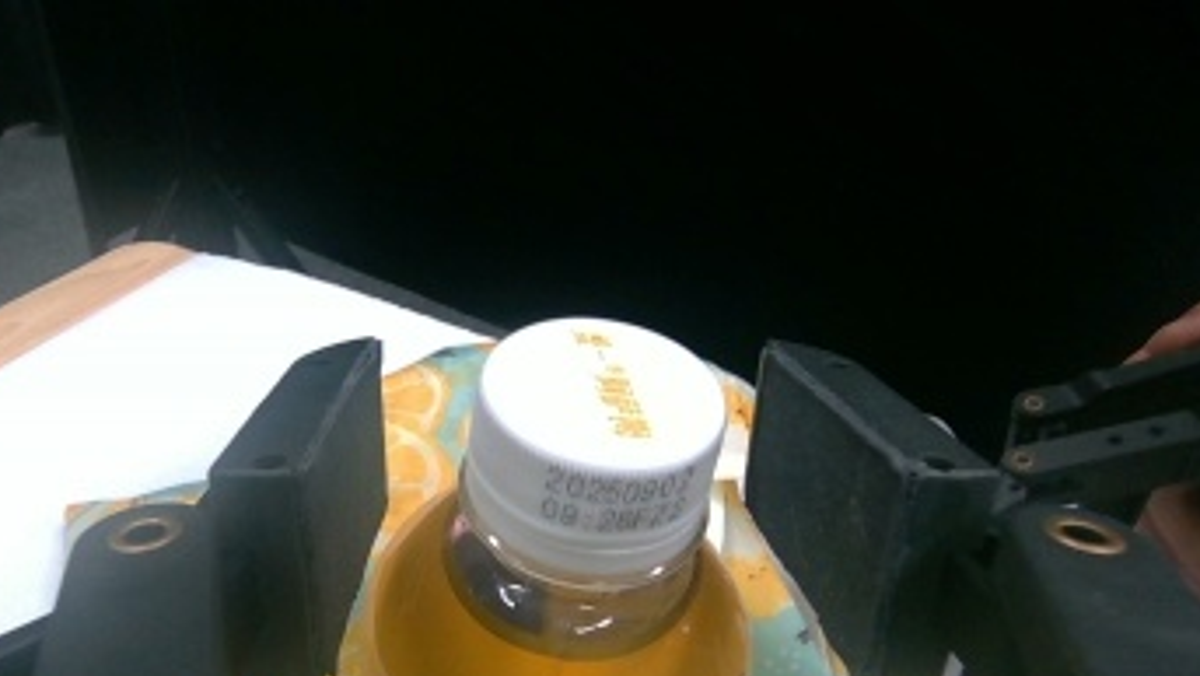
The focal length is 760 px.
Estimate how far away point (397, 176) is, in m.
1.225
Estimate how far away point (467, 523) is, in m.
0.100
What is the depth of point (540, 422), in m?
0.086
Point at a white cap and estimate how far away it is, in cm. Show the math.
Location: (600, 411)
Endpoints: (474, 424), (710, 473)
Size in pixels = √((710 - 474)² + (473 - 424)²) = 241 px
True size ≈ 2.8 cm
Depth = focal length × true size / size in pixels = 760 × 2.8 / 241 = 8.8 cm
